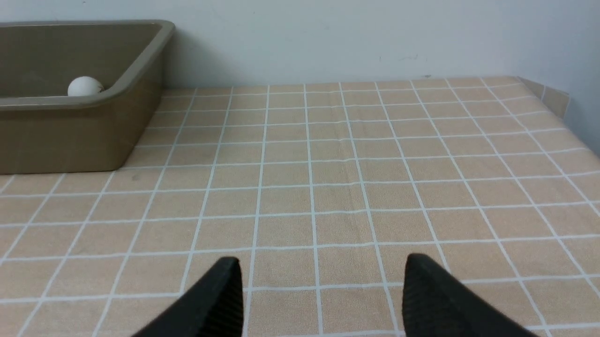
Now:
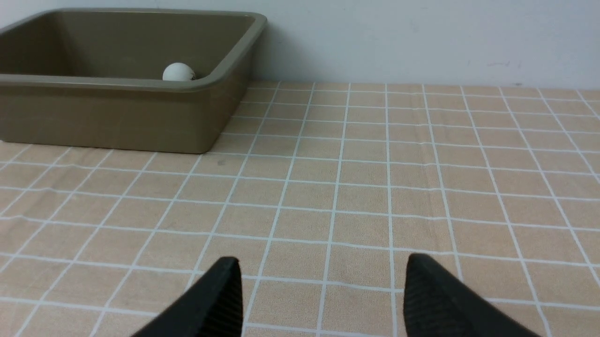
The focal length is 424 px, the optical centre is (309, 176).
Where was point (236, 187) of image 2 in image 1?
[154, 202]
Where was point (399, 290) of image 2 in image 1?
[325, 286]
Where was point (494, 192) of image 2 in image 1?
[409, 180]
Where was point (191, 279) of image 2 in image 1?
[108, 304]
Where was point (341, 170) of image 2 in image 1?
[262, 173]
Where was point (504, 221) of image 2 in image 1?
[419, 207]
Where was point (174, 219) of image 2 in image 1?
[86, 242]
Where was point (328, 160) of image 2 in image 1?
[250, 164]
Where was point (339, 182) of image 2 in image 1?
[262, 186]
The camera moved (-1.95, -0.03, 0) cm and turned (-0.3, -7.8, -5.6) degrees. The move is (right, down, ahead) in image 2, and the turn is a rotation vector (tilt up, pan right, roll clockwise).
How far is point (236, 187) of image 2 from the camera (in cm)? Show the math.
In image 1: (154, 202)
Lens distortion: small
Without the rotation = (154, 202) rotated by (0.3, 7.8, 5.6) degrees = (215, 187)
Parallax in x = 215 − 236 = -21 px
Pixels from centre = 215 − 309 = -94 px
Depth = (focal length × move right − pixels from centre × move ahead) ÷ parallax = (424 × (-1.95) − (-94) × 0) ÷ (-21) = (-826.8 − 0) ÷ (-21) = -826.8 ÷ (-21) = 39.4 cm
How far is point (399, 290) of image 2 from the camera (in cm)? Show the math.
In image 1: (325, 286)
Lens distortion: small
Without the rotation = (325, 286) rotated by (0.3, 7.8, 5.6) degrees = (372, 289)
Parallax in x = 372 − 399 = -27 px
Pixels from centre = 372 − 309 = 63 px
Depth = (focal length × move right − pixels from centre × move ahead) ÷ parallax = (424 × (-1.95) − 63 × 0) ÷ (-27) = (-826.8 − 0) ÷ (-27) = -826.8 ÷ (-27) = 30.6 cm
